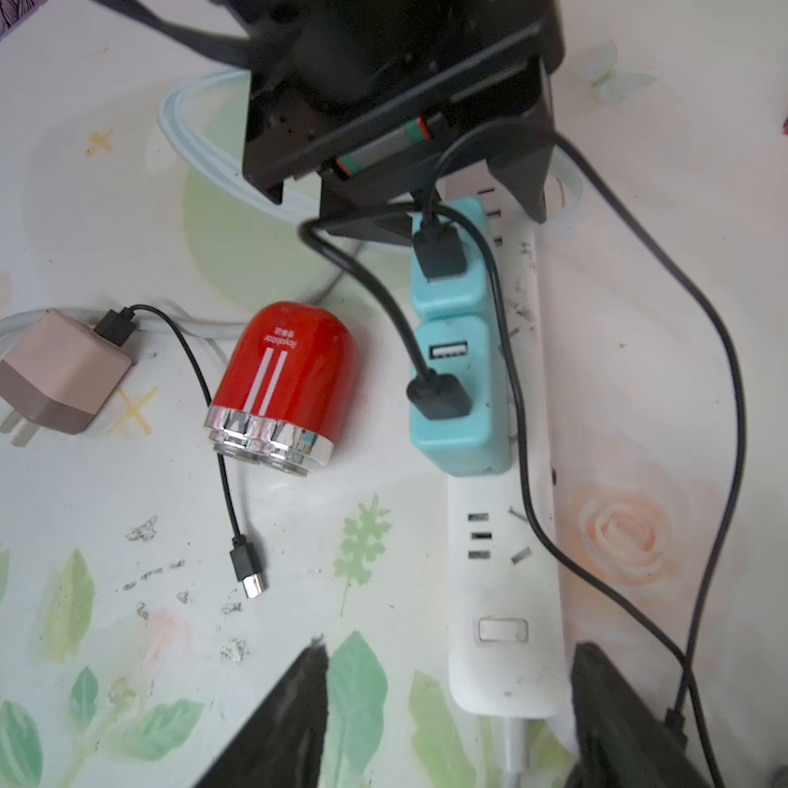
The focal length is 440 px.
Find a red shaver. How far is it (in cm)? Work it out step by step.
Location: (282, 382)
Opposite edges: (262, 464), (310, 306)
Apparent size = sqrt((310 - 262)^2 + (464 - 306)^2) = 165 px
Real size ≈ 6.8 cm
Depth = focal length * real size / apparent size = 440 * 6.8 / 165 = 18.1 cm
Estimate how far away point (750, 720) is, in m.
0.16
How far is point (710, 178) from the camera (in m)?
0.22
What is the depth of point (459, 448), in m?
0.13
